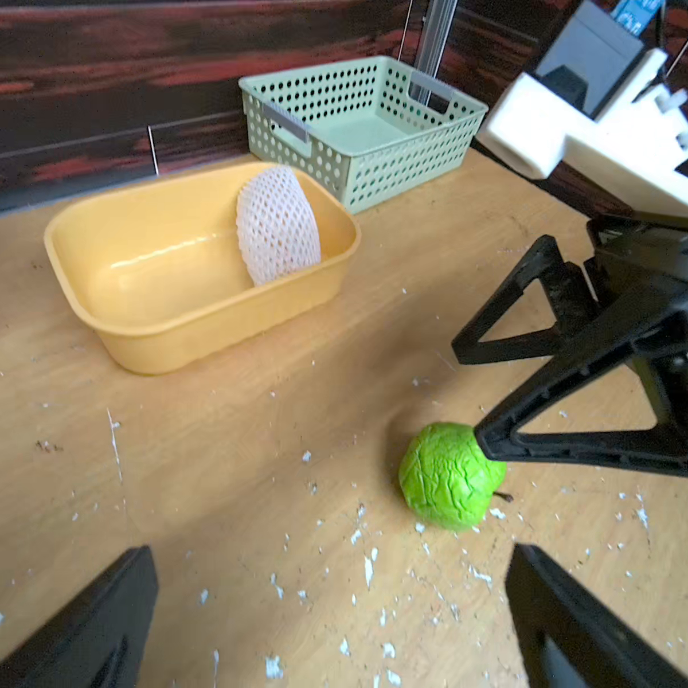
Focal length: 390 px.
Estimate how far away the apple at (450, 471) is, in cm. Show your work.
Actual size: about 6.2 cm
Edge pixels: (423, 521), (473, 431)
Size in pixels = sqrt((473 - 423)^2 + (521 - 431)^2) = 103 px
Depth = focal length * actual size / size in pixels = 390 * 6.2 / 103 = 23.5 cm
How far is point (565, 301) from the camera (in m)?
0.21
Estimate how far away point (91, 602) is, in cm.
7.4
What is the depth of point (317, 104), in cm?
57.9
